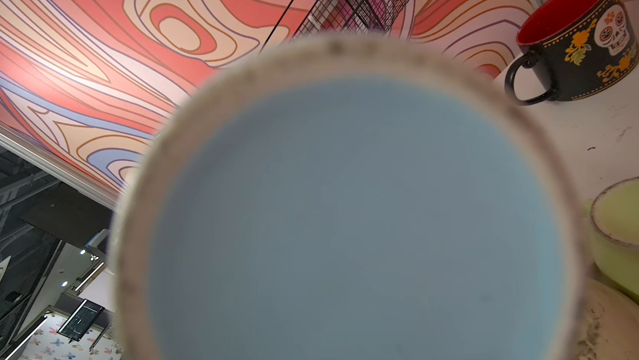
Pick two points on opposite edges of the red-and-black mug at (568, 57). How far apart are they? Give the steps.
Actual size ≈ 14.9 cm
Endpoints: (546, 1), (584, 96)
Size in the image = √((584 - 546)² + (96 - 1)²) = 102 px
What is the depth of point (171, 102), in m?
0.600
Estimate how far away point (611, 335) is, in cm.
16.9
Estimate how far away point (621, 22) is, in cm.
32.1
